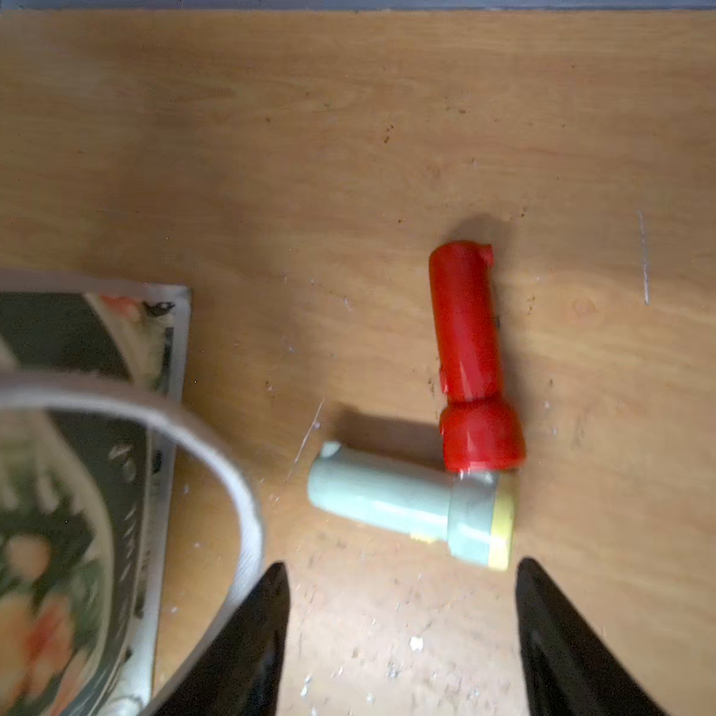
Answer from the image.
If I'm looking through this camera, how far away is the loose mint flashlight at (395, 502)? [mm] -> 222 mm
If I'm looking through this camera, how far away is the loose red flashlight at (469, 348)? [mm] -> 220 mm
The loose red flashlight at (469, 348) on the left side of the tool? True or false? -> False
How far do I need to slide sideways to line up with the loose mint flashlight at (395, 502)? [mm] -> Right 4 mm
